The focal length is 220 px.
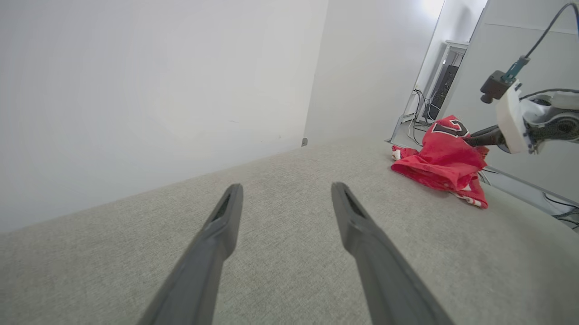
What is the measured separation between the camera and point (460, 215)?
0.921ft

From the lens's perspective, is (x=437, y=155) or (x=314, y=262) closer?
(x=314, y=262)

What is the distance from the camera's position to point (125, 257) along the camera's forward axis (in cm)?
18.6

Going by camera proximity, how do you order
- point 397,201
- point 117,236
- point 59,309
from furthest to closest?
point 397,201
point 117,236
point 59,309

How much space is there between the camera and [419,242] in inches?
9.12

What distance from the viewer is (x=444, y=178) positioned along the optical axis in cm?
33.5

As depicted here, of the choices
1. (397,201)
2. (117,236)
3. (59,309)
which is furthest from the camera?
(397,201)

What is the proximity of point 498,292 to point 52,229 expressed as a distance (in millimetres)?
434

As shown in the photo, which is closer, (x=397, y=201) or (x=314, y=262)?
(x=314, y=262)

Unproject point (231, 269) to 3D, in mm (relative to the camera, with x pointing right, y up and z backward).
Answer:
(-49, -96, -184)

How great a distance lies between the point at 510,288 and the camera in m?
0.199

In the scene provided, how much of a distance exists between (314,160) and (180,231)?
0.744 feet

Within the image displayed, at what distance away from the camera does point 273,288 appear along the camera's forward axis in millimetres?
173

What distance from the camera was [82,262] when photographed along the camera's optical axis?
17.7 centimetres

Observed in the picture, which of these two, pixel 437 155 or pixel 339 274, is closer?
pixel 339 274

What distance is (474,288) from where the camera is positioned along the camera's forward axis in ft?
0.635

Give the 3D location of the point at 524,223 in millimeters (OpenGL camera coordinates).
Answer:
(325, -95, -290)

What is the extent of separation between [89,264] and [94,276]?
1.4 cm

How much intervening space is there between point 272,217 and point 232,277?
0.077 metres

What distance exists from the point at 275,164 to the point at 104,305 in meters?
0.245

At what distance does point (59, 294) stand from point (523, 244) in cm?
46.8

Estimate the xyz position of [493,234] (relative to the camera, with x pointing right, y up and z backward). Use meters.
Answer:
(0.248, -0.098, -0.260)

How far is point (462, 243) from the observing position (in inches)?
9.44
